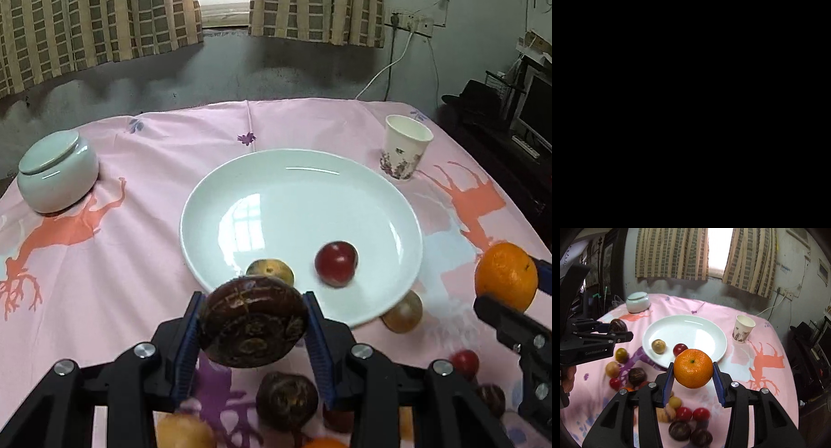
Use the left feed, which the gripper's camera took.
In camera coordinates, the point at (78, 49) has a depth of 58.7 cm.
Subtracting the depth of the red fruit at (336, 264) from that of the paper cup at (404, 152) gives 10.3 cm.
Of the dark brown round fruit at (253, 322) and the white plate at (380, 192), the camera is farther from the white plate.
